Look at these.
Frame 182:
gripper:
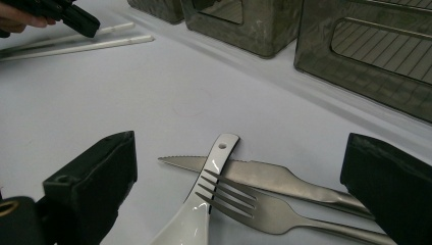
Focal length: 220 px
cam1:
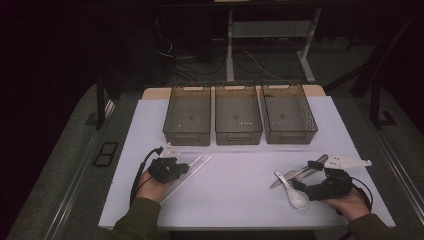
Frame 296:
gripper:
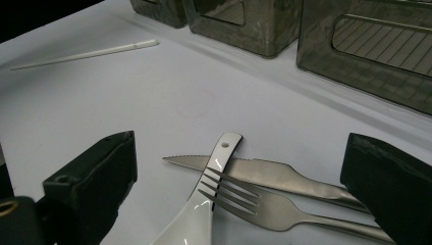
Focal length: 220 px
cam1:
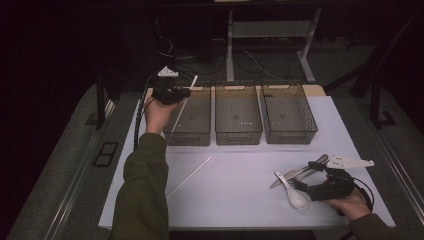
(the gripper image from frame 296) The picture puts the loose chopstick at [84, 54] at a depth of 343 millimeters.
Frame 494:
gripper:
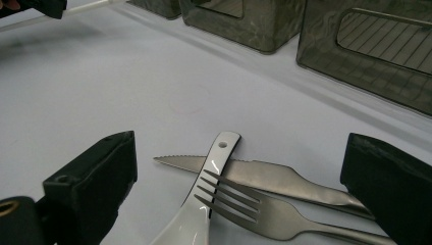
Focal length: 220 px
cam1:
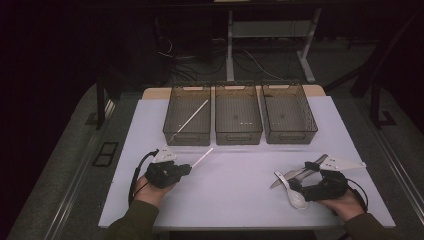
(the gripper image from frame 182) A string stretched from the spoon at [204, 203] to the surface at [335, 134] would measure 113 millimeters.
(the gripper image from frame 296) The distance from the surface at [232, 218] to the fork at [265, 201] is 23 millimeters.
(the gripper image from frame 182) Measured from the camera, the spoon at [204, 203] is 138 millimeters away.
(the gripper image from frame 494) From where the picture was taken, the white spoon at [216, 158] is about 147 millimeters away.
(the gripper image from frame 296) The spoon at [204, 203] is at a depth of 140 millimeters.
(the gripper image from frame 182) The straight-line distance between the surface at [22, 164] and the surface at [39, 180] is 32 millimeters.
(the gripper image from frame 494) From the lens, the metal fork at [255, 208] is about 132 millimeters away.
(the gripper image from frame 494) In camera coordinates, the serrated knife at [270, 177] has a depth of 144 millimeters.
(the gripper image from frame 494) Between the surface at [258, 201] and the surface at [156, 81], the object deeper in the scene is the surface at [156, 81].
